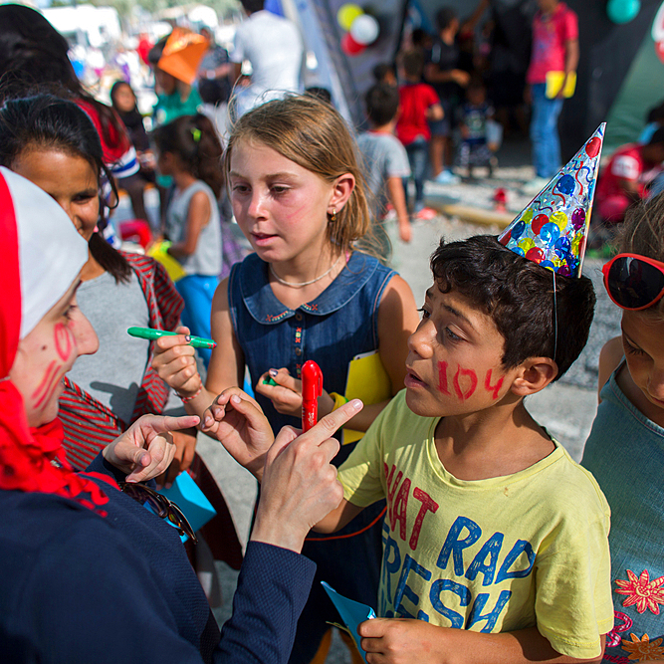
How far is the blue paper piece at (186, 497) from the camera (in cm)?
177.2
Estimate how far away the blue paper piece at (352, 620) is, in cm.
143.5
